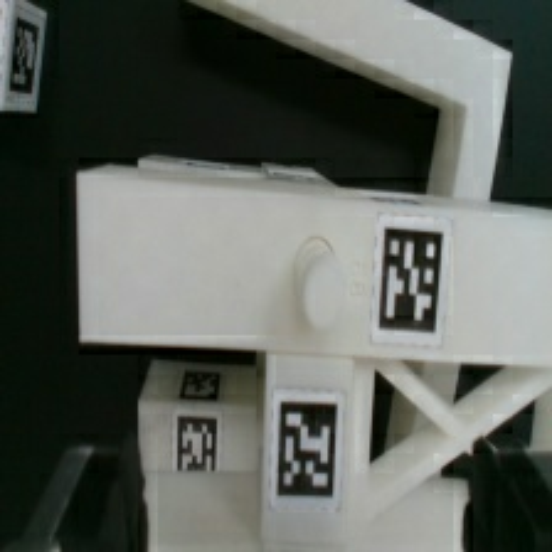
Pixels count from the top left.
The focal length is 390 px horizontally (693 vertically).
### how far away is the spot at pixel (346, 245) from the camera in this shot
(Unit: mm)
The spot at pixel (346, 245) sits 129 mm from the camera.

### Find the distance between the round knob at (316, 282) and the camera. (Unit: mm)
The z-distance from the camera to the round knob at (316, 282) is 114 mm.

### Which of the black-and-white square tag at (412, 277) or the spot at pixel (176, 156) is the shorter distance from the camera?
When the black-and-white square tag at (412, 277) and the spot at pixel (176, 156) are compared by distance to the camera, the closer is the black-and-white square tag at (412, 277).

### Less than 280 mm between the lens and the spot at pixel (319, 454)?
yes

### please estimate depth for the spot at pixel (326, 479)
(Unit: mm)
The distance from the camera to the spot at pixel (326, 479) is 140 mm.

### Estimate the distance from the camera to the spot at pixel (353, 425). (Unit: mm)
The scene depth at the spot at pixel (353, 425) is 146 mm.

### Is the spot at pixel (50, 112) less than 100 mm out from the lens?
no

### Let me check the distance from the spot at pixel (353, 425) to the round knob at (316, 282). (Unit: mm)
The estimated distance from the round knob at (316, 282) to the spot at pixel (353, 425) is 47 mm.

